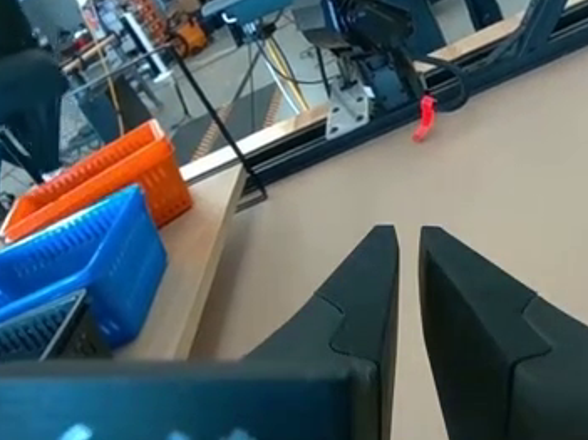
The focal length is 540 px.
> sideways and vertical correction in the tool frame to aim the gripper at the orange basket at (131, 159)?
Go 21.4 cm left and 11.4 cm down.
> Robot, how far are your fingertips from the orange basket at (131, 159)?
That's about 43.0 cm.
